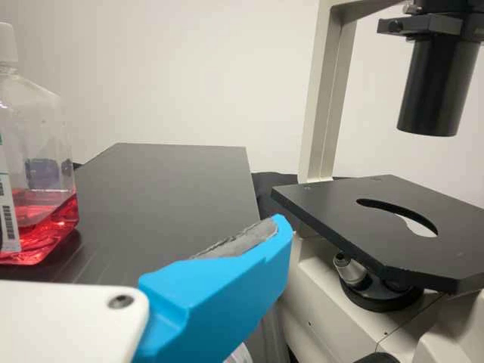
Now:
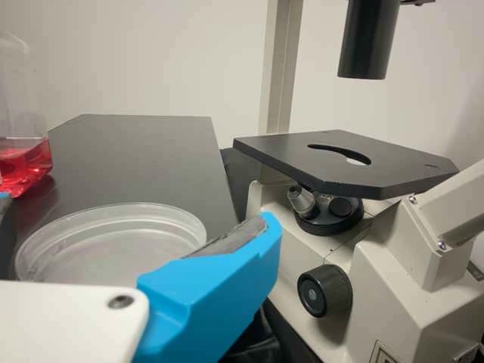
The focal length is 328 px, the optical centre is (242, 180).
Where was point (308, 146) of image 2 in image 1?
[358, 201]
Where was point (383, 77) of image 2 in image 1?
[454, 134]
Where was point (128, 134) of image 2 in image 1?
[161, 170]
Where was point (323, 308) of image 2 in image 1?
out of view
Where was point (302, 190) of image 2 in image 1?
[352, 260]
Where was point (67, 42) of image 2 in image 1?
[108, 66]
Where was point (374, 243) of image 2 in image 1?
[443, 337]
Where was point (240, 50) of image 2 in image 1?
[278, 74]
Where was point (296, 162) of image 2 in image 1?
[346, 229]
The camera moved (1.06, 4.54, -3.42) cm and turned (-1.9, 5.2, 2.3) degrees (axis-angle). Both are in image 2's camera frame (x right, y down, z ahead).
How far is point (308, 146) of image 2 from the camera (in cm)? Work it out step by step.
In image 1: (358, 201)
Lens distortion: small
Without the rotation = (358, 201) rotated by (1.9, -5.2, -2.3) degrees = (326, 186)
Parallax in y = 186 - 146 = 40 px
Pixels from centre = 186 - 180 = 6 px
Depth = (focal length · move down - pixels from centre · move ahead) / parallax = (328 · 4.54 - 6 · (-3.42)) / 40 = (1489.12 - (-20.52)) / 40 = 1509.64 / 40 = 37.7 cm
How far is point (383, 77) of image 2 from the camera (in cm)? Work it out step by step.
In image 1: (454, 134)
Lens distortion: small
Without the rotation = (454, 134) rotated by (1.9, -5.2, -2.3) degrees = (413, 118)
Parallax in y = 118 - 77 = 41 px
Pixels from centre = 118 - 180 = -62 px
Depth = (focal length · move down - pixels from centre · move ahead) / parallax = (328 · 4.54 - (-62) · (-3.42)) / 41 = (1489.12 - 212.04) / 41 = 1277.08 / 41 = 31.1 cm
